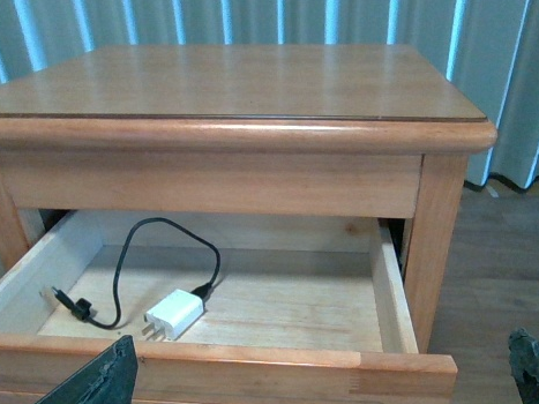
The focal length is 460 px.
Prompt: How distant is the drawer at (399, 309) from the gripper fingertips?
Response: 28.0 centimeters

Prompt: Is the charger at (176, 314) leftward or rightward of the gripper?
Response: left

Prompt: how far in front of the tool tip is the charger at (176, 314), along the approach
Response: 27.0 centimeters

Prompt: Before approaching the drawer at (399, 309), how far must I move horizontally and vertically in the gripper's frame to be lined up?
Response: right by 8.7 centimeters, then down by 15.8 centimeters

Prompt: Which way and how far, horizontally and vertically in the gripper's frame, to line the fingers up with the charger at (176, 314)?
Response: left by 10.7 centimeters, then down by 20.8 centimeters

